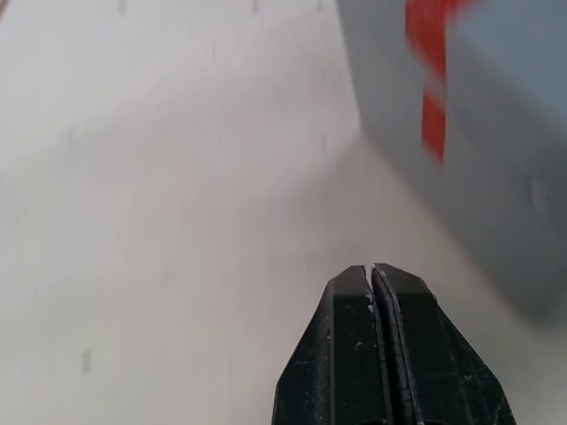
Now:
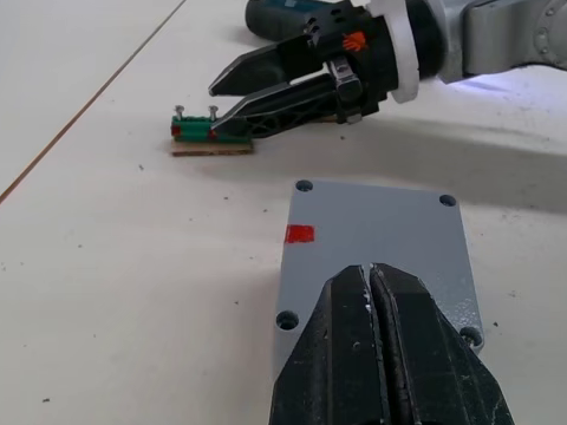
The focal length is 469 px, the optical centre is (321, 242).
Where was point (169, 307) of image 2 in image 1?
[217, 158]
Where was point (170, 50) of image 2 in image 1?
out of view
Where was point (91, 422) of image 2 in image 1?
[153, 358]
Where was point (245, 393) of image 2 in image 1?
[383, 253]
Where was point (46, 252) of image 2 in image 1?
[18, 136]
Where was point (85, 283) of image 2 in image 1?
[84, 162]
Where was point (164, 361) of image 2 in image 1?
[236, 238]
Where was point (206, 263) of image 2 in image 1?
[251, 80]
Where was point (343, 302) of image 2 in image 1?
on the gripper
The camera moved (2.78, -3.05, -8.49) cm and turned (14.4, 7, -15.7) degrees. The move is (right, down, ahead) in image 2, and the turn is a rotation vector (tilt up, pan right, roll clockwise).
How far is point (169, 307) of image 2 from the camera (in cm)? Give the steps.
Match in image 1: (217, 158)
Lens distortion: small
With the camera's turn undone = (217, 158) rotated by (-14.4, -7, 15.7) degrees = (169, 242)
Parallax in y = 242 − 307 = -65 px
Pixels from centre = 242 − 242 = 0 px
Depth = (focal length × move down − pixels from centre × move ahead) / parallax = (469 × (-3.05) − 0 × (-8.49)) / (-65) = (-1430.45 − 0) / (-65) = -1430.45 / (-65) = 22.0 cm
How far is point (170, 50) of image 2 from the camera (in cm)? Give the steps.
Match in image 1: out of view, so can't triangulate
Depth ≈ 37.6 cm
